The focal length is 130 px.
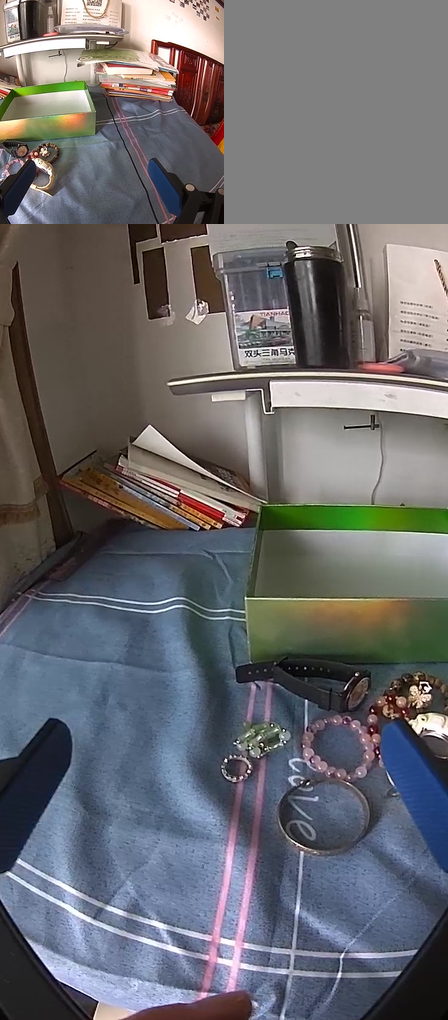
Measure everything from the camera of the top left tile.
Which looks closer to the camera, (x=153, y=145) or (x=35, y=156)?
(x=35, y=156)

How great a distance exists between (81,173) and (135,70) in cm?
35.9

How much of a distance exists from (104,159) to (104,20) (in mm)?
491

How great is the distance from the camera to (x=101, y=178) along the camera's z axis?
0.238 metres

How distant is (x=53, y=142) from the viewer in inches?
11.73

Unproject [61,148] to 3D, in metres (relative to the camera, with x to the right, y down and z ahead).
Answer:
(-0.115, 0.086, 0.286)

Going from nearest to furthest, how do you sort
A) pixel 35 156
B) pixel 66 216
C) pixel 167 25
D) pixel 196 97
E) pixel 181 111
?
pixel 66 216, pixel 35 156, pixel 181 111, pixel 167 25, pixel 196 97

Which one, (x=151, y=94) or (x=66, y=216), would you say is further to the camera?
(x=151, y=94)

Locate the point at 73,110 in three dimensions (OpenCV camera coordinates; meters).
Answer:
(-0.125, -0.008, 0.423)

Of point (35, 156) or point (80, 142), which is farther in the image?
point (80, 142)

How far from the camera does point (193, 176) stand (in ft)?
0.822

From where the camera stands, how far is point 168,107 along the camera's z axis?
0.498 m

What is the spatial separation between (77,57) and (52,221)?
64.3 centimetres

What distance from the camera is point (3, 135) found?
252 mm

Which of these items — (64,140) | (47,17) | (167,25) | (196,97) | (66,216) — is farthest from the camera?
(196,97)

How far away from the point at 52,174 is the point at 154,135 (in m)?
0.277

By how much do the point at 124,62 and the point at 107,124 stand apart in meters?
0.190

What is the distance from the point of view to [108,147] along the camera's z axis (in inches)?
12.12

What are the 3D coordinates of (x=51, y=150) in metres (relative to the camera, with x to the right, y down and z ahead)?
(-0.139, 0.088, 0.280)

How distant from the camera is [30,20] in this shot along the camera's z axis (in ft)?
0.948

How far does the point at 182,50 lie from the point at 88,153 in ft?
2.645

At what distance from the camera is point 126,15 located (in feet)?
1.770

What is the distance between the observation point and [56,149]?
0.277 m
